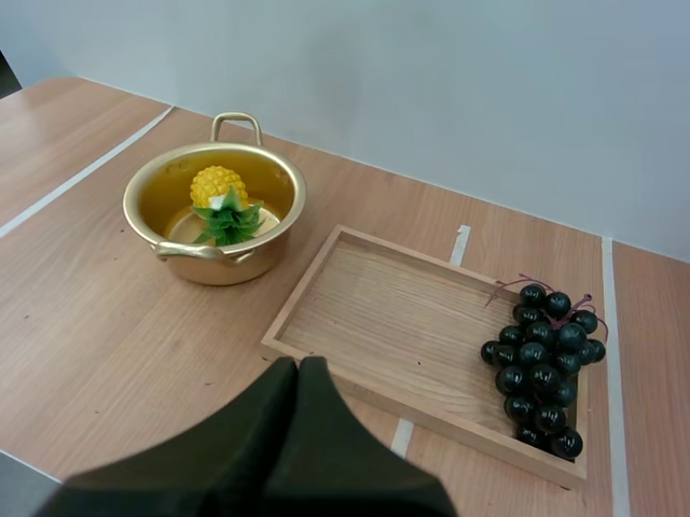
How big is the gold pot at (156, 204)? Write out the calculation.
Physical span ≈ 16.0 cm
Edge pixels: (174, 150), (273, 266)
Span in the image = √((273 - 174)² + (266 - 150)²) = 153 px
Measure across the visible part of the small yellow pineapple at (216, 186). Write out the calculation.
Physical span ≈ 5.3 cm
Edge pixels: (191, 186), (245, 186)
Span in the image = 245 - 191 = 54 px
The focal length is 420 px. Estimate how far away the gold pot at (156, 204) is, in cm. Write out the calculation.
Distance = focal length · physical span / span in the image = 420 · 16.0 / 153 = 43.9 cm
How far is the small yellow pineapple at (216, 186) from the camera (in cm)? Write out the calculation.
Distance = focal length · physical span / span in the image = 420 · 5.3 / 54 = 41.2 cm
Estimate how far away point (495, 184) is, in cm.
51.1
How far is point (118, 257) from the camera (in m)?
0.420
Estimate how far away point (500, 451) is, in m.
0.312
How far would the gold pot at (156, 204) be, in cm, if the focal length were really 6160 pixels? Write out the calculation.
Distance = focal length · physical span / span in the image = 6160 · 16.0 / 153 = 644.2 cm
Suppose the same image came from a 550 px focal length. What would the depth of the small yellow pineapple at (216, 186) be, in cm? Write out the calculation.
Distance = focal length · physical span / span in the image = 550 · 5.3 / 54 = 54.0 cm
